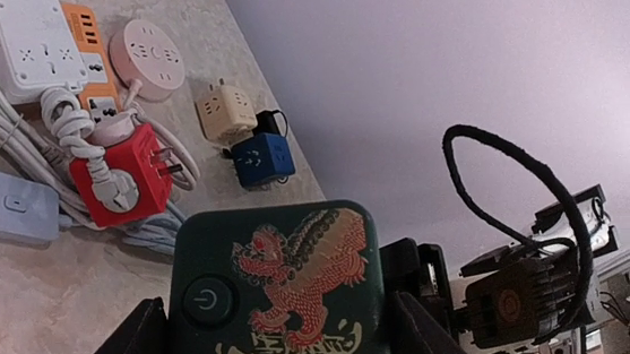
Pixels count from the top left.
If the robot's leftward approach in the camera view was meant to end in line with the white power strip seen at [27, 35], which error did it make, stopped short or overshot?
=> stopped short
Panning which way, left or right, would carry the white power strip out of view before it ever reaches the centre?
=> right
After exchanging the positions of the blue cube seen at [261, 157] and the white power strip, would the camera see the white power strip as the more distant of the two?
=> yes
